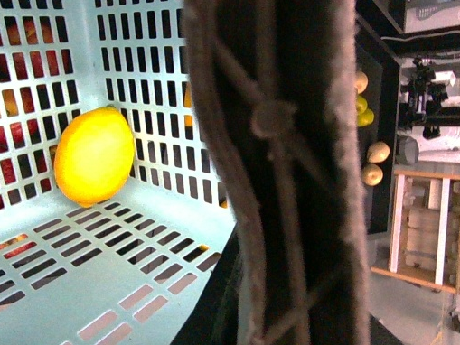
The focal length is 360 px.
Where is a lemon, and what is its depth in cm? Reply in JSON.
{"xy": [95, 156], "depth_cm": 30.9}
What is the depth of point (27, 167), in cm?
30.9
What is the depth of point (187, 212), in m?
0.314
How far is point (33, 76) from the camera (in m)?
0.289
